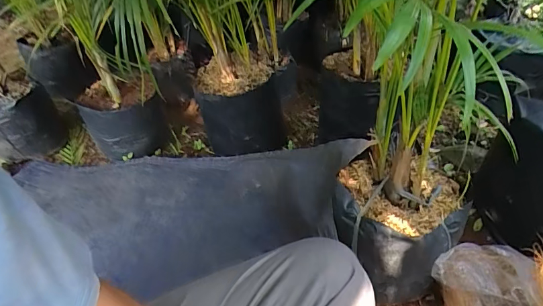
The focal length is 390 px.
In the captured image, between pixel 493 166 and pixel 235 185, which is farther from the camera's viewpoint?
pixel 235 185

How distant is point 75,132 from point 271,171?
2.584ft

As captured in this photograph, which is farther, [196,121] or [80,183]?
[196,121]

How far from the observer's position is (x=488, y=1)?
0.95 meters

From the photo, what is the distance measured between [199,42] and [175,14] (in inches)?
5.46

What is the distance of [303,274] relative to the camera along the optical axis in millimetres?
420

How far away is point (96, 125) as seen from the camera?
1023 mm

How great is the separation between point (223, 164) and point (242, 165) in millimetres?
79

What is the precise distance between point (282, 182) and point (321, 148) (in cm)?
10.1

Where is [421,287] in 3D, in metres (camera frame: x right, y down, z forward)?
(0.220, 0.197, 0.563)

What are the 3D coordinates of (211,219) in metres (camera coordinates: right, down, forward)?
(-0.118, 0.130, 0.767)

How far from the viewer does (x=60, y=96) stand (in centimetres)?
139.7

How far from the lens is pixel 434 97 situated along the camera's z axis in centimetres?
43.4

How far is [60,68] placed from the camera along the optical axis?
53.63 inches

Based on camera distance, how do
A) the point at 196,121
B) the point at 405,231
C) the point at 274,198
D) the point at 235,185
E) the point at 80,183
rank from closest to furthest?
the point at 405,231, the point at 274,198, the point at 235,185, the point at 80,183, the point at 196,121

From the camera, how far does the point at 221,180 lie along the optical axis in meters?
0.86

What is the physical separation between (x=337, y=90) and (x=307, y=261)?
44.0 centimetres

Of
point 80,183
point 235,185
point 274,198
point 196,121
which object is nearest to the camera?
point 274,198

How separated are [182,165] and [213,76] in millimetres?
224

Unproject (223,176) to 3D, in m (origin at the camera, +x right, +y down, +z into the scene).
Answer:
(-0.108, 0.054, 0.878)

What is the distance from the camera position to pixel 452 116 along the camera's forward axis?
38.68 inches

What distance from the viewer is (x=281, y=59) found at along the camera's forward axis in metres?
1.23

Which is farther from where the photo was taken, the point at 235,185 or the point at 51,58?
the point at 51,58
